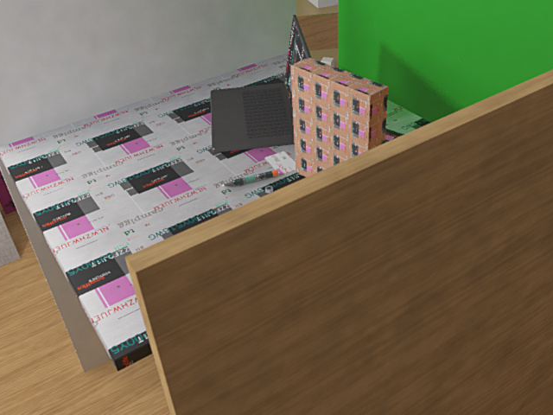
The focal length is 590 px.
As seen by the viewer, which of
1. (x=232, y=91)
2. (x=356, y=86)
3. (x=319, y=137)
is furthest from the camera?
(x=232, y=91)

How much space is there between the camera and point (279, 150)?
1.472 metres

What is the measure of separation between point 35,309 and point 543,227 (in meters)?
2.128

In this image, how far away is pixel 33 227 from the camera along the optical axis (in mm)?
1737

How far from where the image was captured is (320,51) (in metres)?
2.832

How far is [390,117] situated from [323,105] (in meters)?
0.413

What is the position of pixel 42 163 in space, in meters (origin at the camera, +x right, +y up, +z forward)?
(-0.584, 0.109, 1.487)

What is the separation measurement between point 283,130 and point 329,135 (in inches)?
11.77

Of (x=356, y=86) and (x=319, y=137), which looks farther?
(x=319, y=137)

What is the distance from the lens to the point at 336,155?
1.252m

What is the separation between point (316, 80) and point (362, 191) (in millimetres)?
715

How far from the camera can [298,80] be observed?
4.048 feet

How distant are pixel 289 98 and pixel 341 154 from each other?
445 millimetres

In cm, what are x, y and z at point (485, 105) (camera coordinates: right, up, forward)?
(20.3, 9.9, 57.7)

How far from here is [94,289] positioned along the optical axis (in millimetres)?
1122

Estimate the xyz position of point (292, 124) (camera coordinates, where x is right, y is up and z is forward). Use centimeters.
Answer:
(4.2, 21.7, 154.5)

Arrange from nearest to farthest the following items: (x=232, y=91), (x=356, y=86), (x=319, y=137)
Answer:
1. (x=356, y=86)
2. (x=319, y=137)
3. (x=232, y=91)

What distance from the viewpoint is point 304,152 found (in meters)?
1.332

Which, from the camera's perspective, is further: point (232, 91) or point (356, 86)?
point (232, 91)

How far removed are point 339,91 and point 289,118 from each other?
0.425 meters

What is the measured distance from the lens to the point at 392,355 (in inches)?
27.68

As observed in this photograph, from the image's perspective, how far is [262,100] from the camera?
5.434 ft
